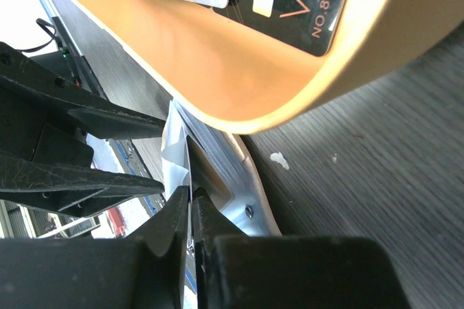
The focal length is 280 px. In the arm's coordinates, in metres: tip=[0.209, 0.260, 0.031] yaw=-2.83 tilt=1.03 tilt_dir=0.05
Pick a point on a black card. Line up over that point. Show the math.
Black card: pixel (299, 24)
Going straight down, the gripper lands at: (223, 176)
Error right in the picture ≈ 0.035 m
Error up in the picture ≈ 0.087 m
Picture right, in the arm's axes = (cos(yaw), sin(yaw)) = (cos(-2.83), sin(-2.83)) = (-0.952, -0.307)
Picture up, in the arm's axes = (-sin(yaw), cos(yaw)) = (0.307, -0.952)
Move = error right · picture right + error up · picture up = 0.035 · (-0.952, -0.307) + 0.087 · (0.307, -0.952) = (-0.007, -0.094) m
New position = tip + move = (0.209, 0.260) + (-0.007, -0.094) = (0.202, 0.166) m
Distance to move = √((-0.007)² + (-0.094)²) = 0.094 m
Already lined up (within 0.02 m)? 0.094 ≥ 0.02, so no
